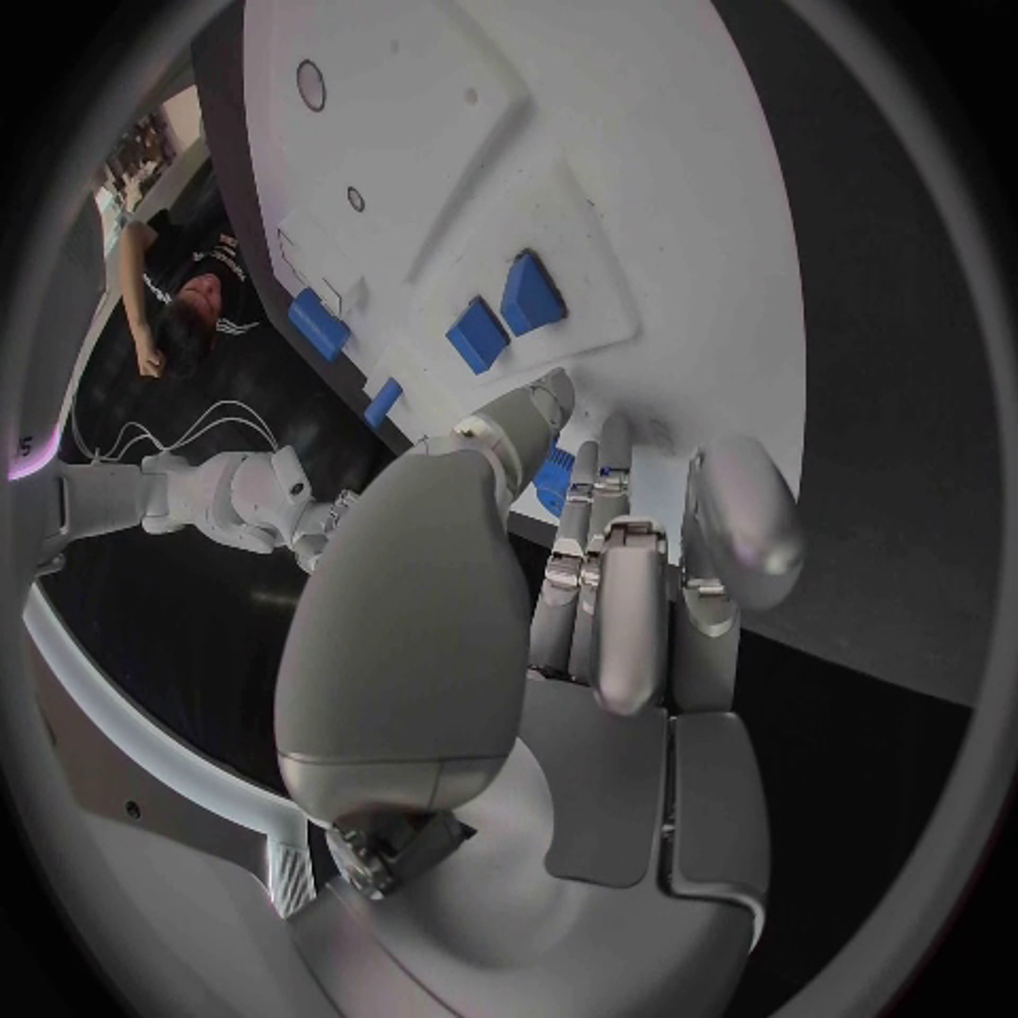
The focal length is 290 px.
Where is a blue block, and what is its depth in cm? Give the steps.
Pixel: (478, 338)
Endpoints: (461, 314), (495, 357)
Size in the image = sqrt((495 - 461)**2 + (357 - 314)**2) = 55 px
True size ~ 2.2 cm
Distance from the camera = focal length * true size / size in the image = 290 * 2.2 / 55 = 11.6 cm
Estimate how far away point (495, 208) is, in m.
0.08
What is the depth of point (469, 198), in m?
0.09
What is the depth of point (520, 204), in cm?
7.1
